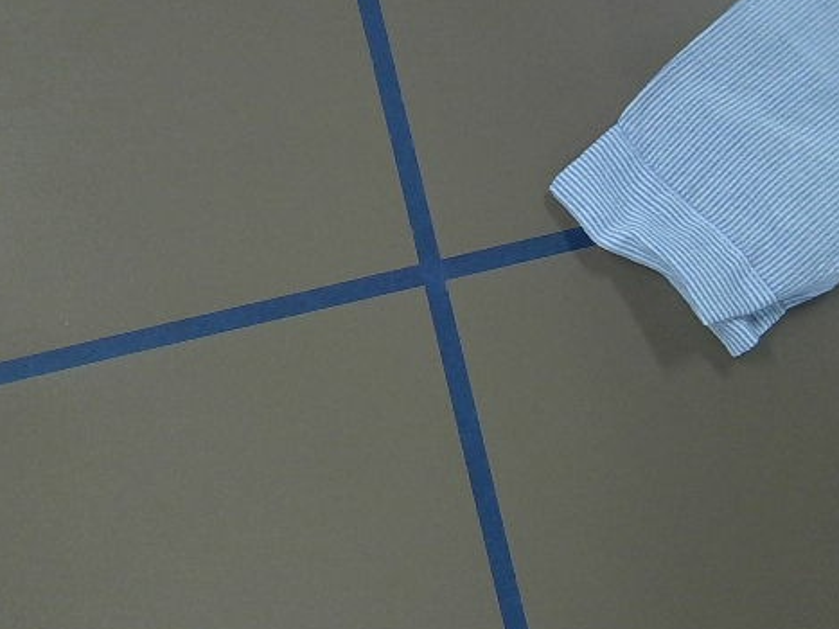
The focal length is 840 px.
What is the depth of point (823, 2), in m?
0.389
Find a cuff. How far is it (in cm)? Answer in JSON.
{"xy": [678, 241], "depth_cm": 37.3}
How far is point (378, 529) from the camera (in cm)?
37.3
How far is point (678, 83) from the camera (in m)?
0.387
